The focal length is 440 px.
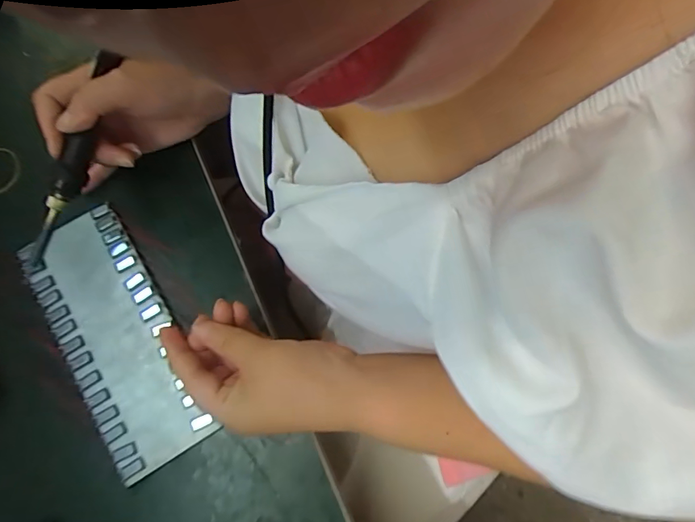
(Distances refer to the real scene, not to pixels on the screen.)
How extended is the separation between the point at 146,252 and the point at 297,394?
0.175 meters

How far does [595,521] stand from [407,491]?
0.775m

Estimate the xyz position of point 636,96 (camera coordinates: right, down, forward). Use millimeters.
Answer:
(84, -48, 130)

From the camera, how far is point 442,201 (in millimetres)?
183

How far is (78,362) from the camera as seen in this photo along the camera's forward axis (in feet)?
1.075

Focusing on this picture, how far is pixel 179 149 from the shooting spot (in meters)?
0.360

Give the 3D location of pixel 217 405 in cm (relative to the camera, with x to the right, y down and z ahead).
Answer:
(-7.6, 8.5, 26.1)

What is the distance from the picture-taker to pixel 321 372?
0.251 m

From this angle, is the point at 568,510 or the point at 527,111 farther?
the point at 568,510

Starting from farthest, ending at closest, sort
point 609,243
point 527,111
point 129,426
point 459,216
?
point 129,426 > point 459,216 > point 527,111 > point 609,243

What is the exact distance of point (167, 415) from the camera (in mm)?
312

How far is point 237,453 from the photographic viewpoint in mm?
317

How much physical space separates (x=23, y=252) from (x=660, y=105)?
1.280ft

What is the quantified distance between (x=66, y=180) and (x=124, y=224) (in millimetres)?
58

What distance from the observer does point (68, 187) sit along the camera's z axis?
29.3 centimetres

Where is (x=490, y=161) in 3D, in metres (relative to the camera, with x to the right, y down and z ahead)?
(0.053, -0.037, 0.163)

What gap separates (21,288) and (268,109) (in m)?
0.262

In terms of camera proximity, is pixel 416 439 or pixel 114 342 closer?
pixel 416 439

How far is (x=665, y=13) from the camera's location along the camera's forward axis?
0.391 ft

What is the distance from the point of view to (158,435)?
312 mm

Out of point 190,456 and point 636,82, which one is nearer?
point 636,82

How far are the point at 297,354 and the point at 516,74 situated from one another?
179 mm

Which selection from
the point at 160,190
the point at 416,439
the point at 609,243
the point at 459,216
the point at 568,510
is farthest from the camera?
the point at 568,510
